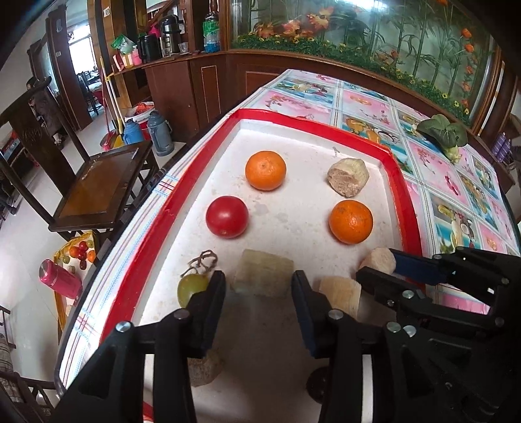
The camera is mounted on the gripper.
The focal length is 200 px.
The tomato seen at (227, 213) has a width of 3 cm.
Between the red-rimmed white tray seen at (268, 364) and the chunk seen at (348, 175), the object deeper in the scene is the chunk.
As the crow flies, the tomato seen at (227, 213) to the chunk seen at (348, 175) is 11 cm.
The range from the camera to the tomato seen at (227, 213) is 14 cm.
